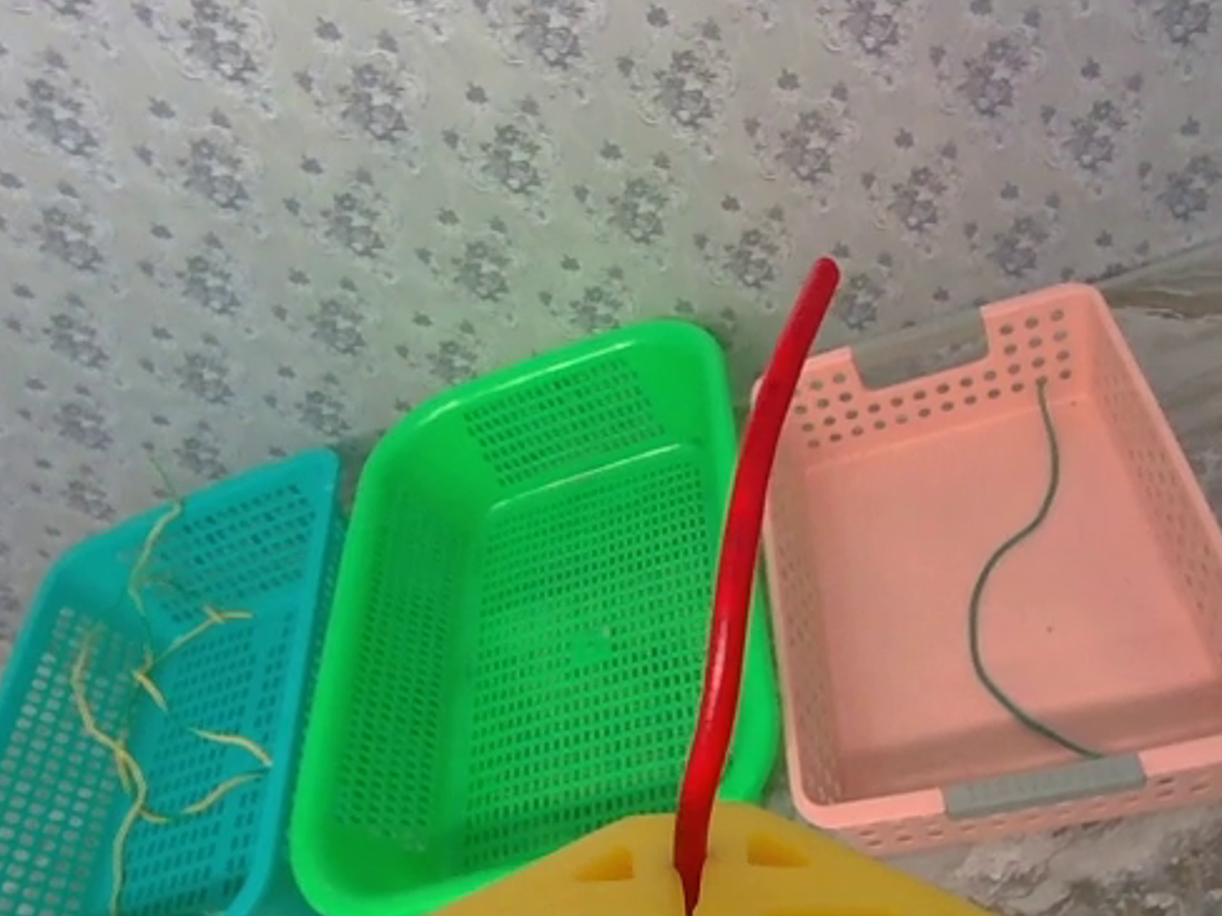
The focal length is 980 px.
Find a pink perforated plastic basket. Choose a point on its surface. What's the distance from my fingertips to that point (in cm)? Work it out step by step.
Where the fingertips would meet: at (689, 861), depth: about 9.3 cm
Pink perforated plastic basket: at (902, 591), depth: about 57.5 cm
Forward = object depth - fingertip depth = 57.5 - 9.3 = 48.2 cm
Right of the fingertips: about 13.0 cm
Down from the fingertips: about 2.3 cm
Straight-line distance = sqrt(forward^2 + right^2 + down^2) = sqrt(48.2^2 + 13.0^2 + 2.3^2) = 50.0 cm
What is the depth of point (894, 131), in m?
0.61
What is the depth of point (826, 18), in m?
0.56
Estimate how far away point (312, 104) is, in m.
0.58
